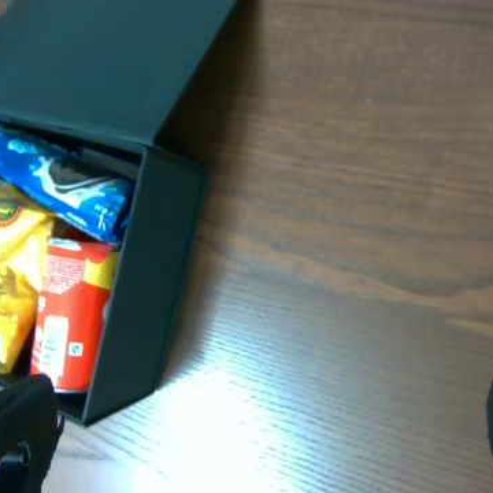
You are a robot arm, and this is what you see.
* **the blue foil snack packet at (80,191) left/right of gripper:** left
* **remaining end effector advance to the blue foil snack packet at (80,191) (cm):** 20
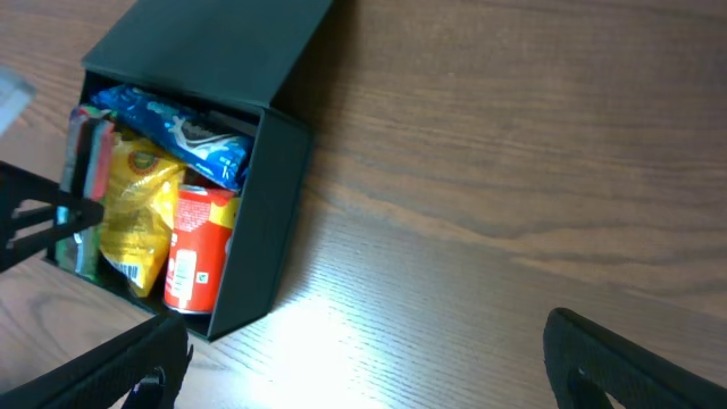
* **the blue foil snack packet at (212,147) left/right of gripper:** left
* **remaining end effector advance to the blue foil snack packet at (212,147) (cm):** 19
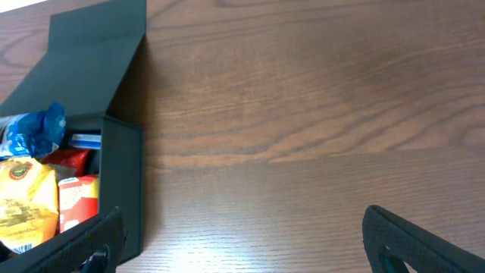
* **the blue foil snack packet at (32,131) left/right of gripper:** left
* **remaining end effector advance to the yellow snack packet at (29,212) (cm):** 17
